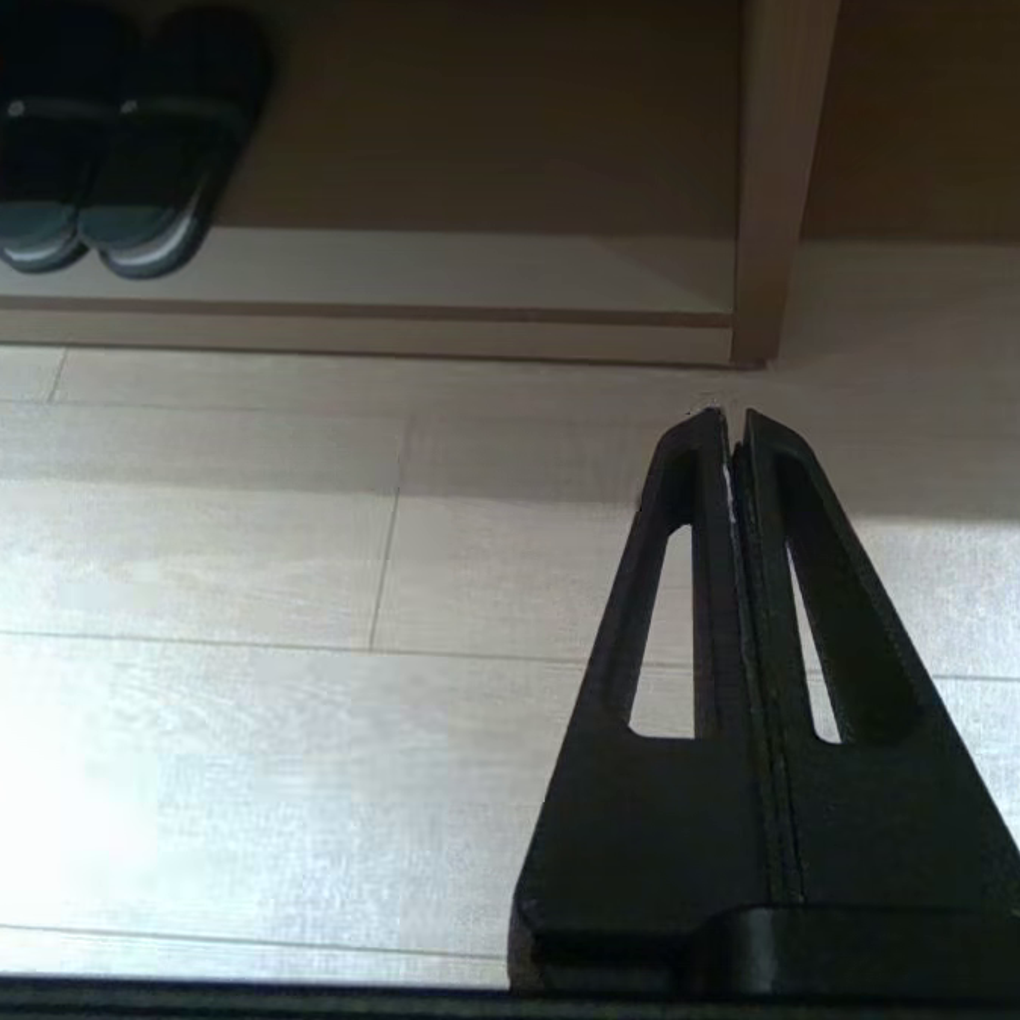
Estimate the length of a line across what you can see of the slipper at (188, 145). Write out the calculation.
Actual size ≈ 9.9 cm
Opposite edges: (118, 118), (235, 164)
Size in the image = √((235 − 118)² + (164 − 118)²) = 126 px
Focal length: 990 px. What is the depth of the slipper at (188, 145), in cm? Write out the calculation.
Distance = focal length × actual size ÷ size in the image = 990 × 9.9 ÷ 126 = 77.8 cm
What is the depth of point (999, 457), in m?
0.768
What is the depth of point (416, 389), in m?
0.807
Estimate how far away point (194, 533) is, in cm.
75.8
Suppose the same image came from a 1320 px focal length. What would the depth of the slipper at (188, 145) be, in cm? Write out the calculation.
Distance = focal length × actual size ÷ size in the image = 1320 × 9.9 ÷ 126 = 103.7 cm
